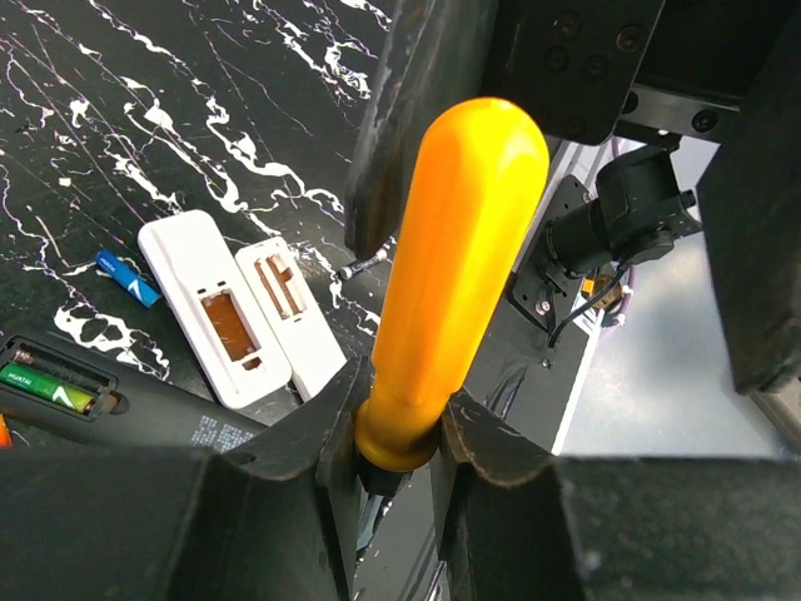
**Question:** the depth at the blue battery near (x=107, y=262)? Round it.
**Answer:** roughly 30 cm

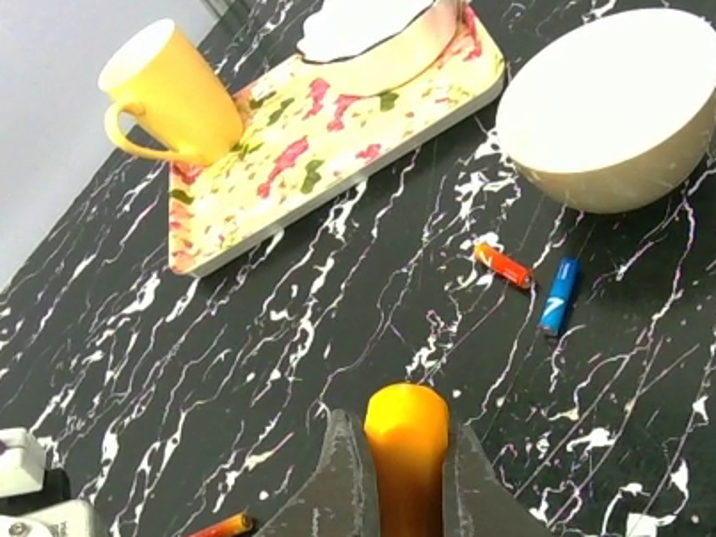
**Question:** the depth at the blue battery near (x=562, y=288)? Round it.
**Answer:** roughly 36 cm

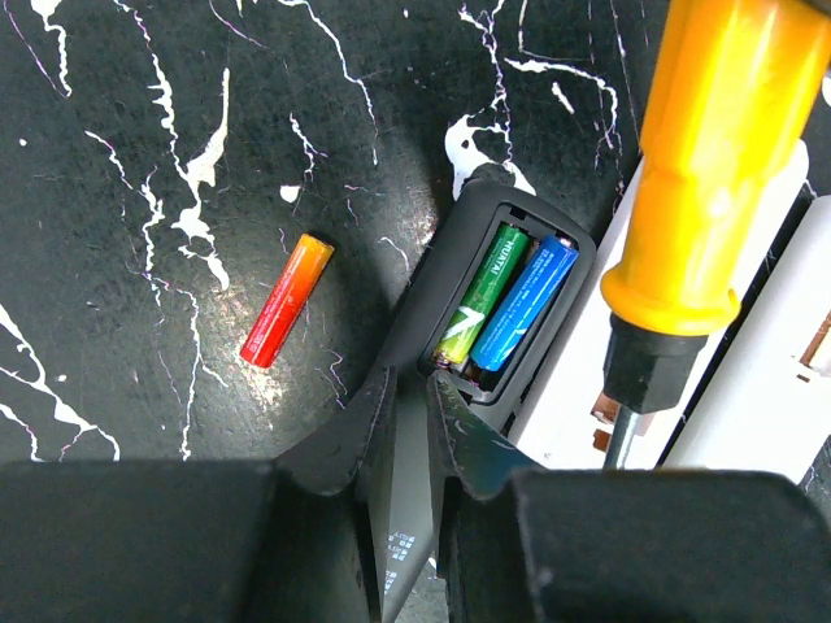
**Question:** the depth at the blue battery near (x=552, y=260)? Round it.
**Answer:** roughly 14 cm

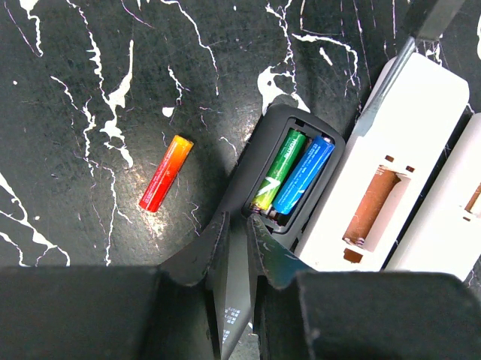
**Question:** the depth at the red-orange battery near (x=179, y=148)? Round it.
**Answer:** roughly 15 cm

